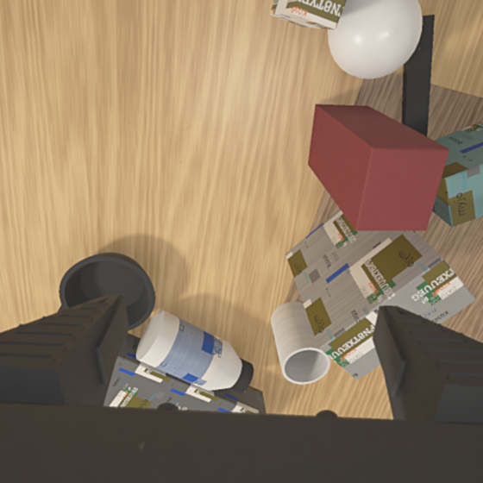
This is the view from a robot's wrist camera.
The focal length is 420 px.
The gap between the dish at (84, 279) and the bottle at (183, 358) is 0.010 meters.
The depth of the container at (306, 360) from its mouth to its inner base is 0.058 meters.
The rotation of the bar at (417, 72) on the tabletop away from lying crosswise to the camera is 81°.
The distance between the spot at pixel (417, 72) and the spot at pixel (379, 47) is 0.067 meters.
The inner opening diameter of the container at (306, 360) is 0.035 meters.
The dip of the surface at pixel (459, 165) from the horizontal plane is 90°.
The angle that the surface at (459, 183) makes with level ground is 0°.
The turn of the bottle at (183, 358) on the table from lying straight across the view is 36°.
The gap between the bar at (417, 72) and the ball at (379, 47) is 0.008 meters.
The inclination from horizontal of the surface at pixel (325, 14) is 0°.
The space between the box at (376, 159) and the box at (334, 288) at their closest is 0.020 meters.
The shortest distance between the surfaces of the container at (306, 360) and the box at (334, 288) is 0.025 meters.
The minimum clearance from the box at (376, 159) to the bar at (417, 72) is 0.025 meters.
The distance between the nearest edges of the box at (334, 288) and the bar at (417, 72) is 0.041 meters.
